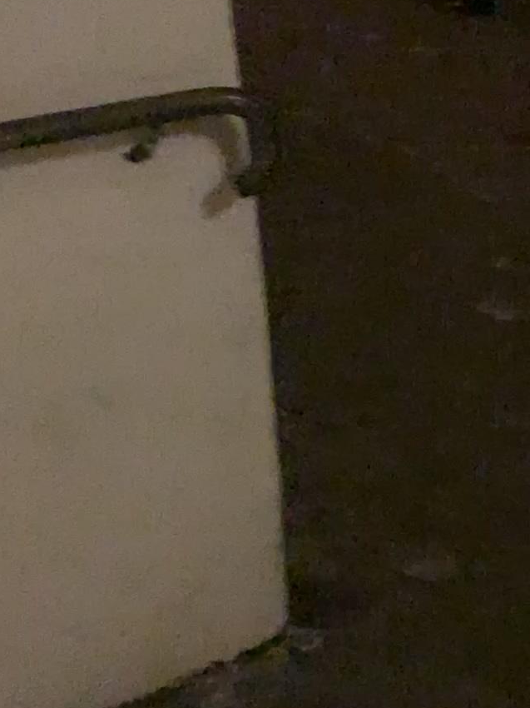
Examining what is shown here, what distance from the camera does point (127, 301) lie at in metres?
1.76

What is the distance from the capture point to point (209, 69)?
5.46 feet

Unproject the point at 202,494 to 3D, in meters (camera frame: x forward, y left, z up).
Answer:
(1.91, 0.09, -0.20)

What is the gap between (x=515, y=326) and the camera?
3.10 metres

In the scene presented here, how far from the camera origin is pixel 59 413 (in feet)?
5.89

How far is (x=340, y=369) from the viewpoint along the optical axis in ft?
9.55

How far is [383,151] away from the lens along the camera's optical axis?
177 inches

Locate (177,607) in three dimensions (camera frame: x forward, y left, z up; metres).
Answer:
(1.97, 0.13, -0.37)

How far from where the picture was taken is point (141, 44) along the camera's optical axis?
164cm

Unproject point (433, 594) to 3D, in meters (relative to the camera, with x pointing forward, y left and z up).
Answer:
(2.14, -0.27, -0.39)

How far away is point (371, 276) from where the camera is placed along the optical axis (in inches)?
135

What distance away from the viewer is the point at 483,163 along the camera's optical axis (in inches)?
170
